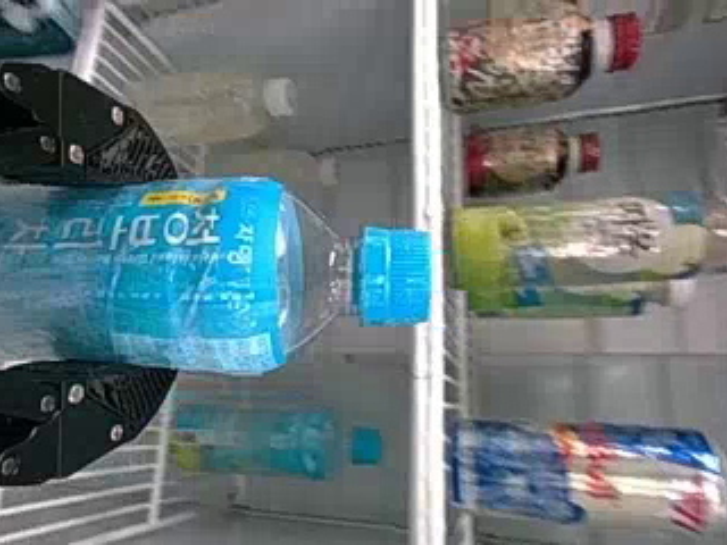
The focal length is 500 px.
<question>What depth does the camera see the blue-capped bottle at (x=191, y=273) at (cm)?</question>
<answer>13.5</answer>
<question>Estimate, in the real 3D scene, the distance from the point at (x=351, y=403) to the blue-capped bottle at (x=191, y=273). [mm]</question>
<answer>497</answer>
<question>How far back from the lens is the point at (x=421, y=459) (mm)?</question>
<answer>241</answer>
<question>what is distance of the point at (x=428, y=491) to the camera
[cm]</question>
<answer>23.7</answer>
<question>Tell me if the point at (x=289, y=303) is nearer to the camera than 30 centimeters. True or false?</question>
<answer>True.</answer>
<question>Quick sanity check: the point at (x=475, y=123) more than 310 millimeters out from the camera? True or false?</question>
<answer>True.</answer>
